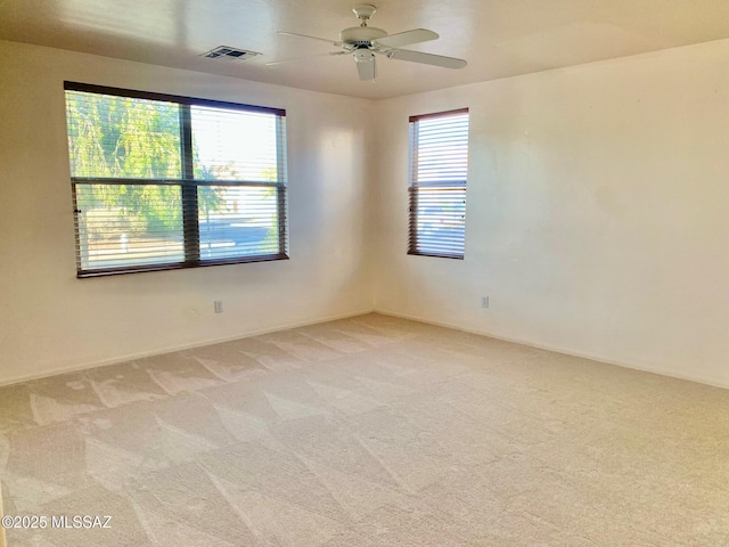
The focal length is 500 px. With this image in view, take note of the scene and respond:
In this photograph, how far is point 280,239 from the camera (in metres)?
5.40

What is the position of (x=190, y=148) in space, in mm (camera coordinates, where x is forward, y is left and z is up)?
(4602, 1593, 1144)

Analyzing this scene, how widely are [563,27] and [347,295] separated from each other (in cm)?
366

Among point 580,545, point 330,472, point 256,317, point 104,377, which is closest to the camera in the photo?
point 580,545

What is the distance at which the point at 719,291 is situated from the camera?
3775 mm

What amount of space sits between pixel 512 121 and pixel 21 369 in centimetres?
473

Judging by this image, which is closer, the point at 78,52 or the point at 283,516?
the point at 283,516

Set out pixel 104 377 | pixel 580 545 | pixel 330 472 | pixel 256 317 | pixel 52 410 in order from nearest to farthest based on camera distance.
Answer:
pixel 580 545 < pixel 330 472 < pixel 52 410 < pixel 104 377 < pixel 256 317

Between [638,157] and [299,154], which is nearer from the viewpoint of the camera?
[638,157]

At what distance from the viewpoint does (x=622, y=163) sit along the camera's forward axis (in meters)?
4.17

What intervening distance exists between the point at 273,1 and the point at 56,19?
1.46m

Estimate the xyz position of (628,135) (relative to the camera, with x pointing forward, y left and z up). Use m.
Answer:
(4.12, -2.16, 1.14)

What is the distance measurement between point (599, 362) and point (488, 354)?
0.94 metres

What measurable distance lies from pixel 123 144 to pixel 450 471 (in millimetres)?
3622

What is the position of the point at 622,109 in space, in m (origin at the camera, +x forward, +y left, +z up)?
(4.12, -2.12, 1.34)

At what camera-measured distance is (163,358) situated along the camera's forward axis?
4.45 meters

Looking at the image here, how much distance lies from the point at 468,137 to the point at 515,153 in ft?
1.86

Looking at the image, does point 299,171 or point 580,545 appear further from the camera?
point 299,171

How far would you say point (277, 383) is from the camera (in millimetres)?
3867

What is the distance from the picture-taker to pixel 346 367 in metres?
4.23

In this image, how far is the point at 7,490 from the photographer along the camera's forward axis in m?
2.45

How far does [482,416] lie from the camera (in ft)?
10.8

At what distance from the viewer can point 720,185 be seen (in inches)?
146
